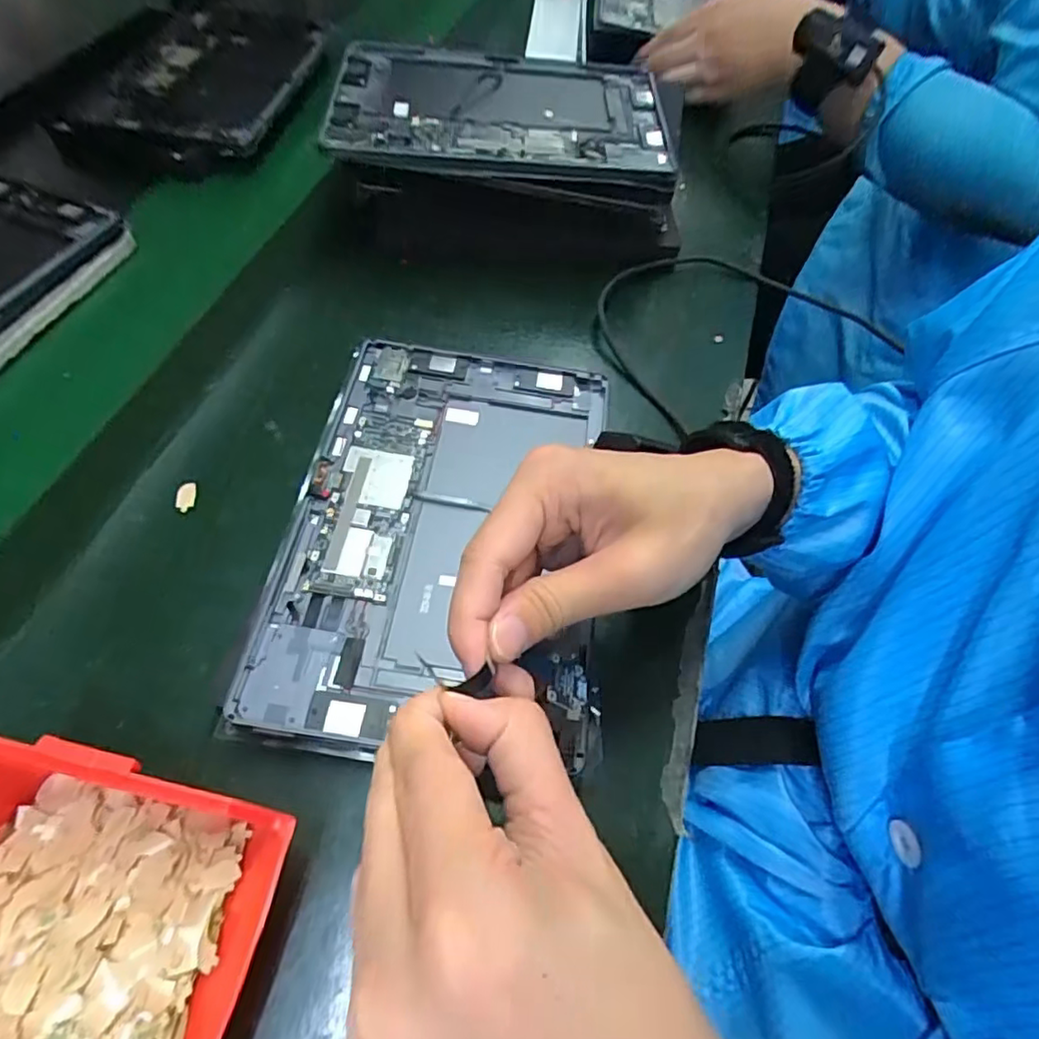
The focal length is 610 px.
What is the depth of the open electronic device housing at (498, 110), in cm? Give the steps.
Opposite edges: (329, 103), (672, 137)
Real span ~ 27.2 cm
Apparent span = sqrt((672 - 329)**2 + (137 - 103)**2) = 345 px
Distance from the camera = focal length * real span / apparent span = 610 * 27.2 / 345 = 48.1 cm
